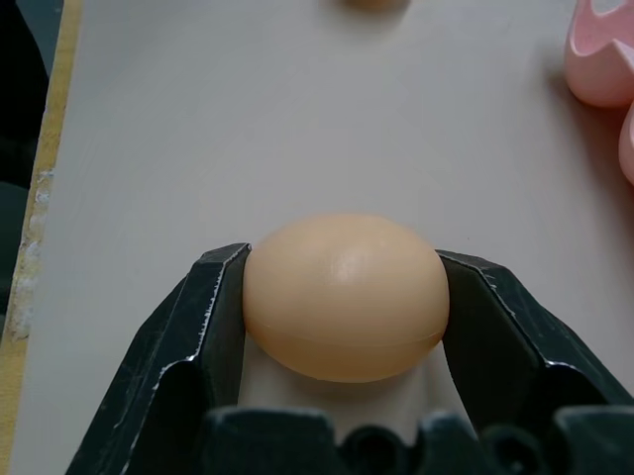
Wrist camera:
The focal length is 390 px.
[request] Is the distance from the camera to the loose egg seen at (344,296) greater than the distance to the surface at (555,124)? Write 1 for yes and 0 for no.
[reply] 0
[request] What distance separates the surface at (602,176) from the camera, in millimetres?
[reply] 132mm
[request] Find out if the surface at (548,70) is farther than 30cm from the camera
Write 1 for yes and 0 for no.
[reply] 0
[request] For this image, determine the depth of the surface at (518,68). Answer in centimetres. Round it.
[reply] 15cm
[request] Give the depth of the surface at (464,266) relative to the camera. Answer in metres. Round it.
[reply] 0.08m
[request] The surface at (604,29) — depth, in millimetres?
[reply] 143mm
